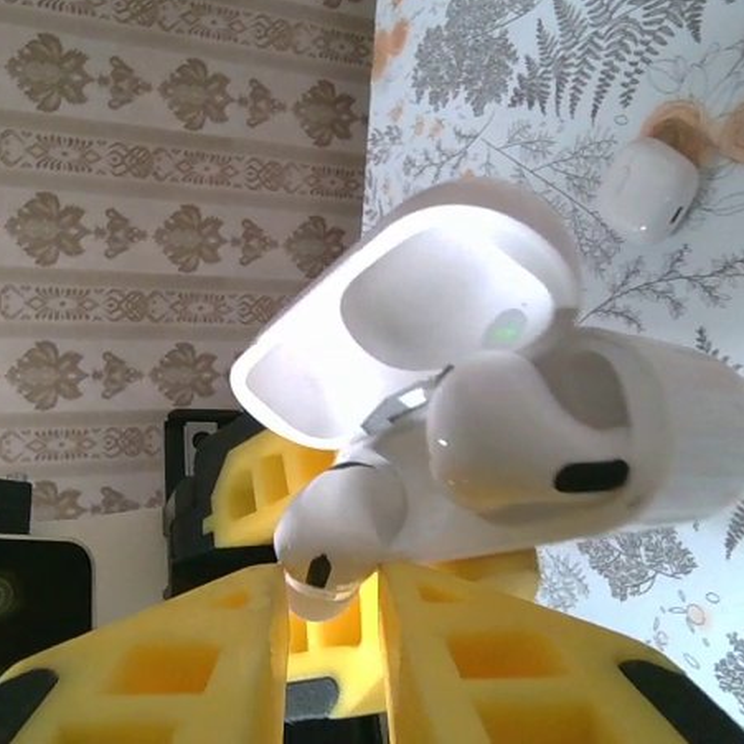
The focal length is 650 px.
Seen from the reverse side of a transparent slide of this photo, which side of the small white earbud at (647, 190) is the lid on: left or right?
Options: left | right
right
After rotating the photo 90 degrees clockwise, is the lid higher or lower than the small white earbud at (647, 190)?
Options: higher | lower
higher
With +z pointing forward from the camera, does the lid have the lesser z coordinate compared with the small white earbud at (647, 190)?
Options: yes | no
yes
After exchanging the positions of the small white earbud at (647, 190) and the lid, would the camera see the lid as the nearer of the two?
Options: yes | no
no
